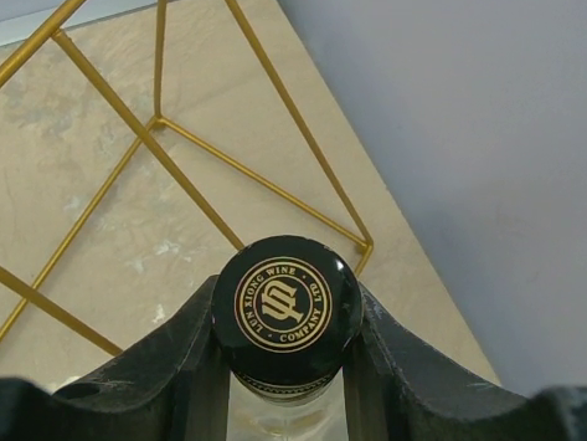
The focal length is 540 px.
Operator: Determine whether point (385, 373) or point (228, 67) is closer to the camera.
Robot: point (385, 373)
Operator: Determine whether point (93, 314) or point (427, 249) is closer to the camera.
Robot: point (93, 314)
Operator: What distance separates point (137, 201) from the camera (inches)?
Robot: roughly 16.0 inches
Operator: Based on this photo, what's the distance between point (427, 249) and point (391, 52) (inches)?
Robot: roughly 6.8 inches
Operator: How far off is point (391, 52) from whoever took this picture (inches)?
Robot: roughly 17.1 inches
Operator: Could you work out the distance between point (137, 201) and point (377, 39) (inches)?
Robot: roughly 9.2 inches
